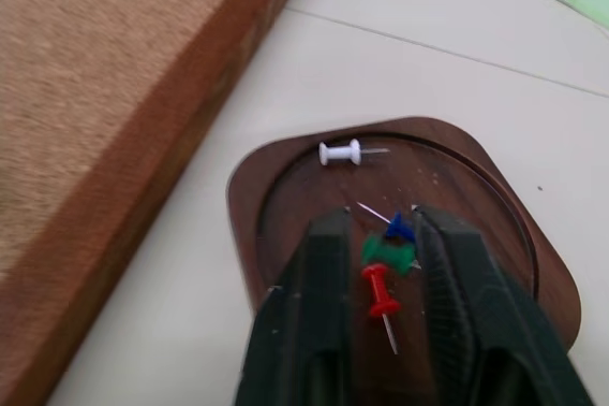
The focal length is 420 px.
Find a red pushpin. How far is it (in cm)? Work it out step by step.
Position in the image: (384, 305)
Edge pixels: (376, 263), (392, 351)
Apparent span = sqrt((392 - 376)^2 + (351 - 263)^2) = 89 px
True span ≈ 2.3 cm
Distance from the camera = focal length * true span / apparent span = 420 * 2.3 / 89 = 10.9 cm
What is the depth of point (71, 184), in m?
0.12
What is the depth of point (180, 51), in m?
0.15
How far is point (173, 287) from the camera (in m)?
0.12
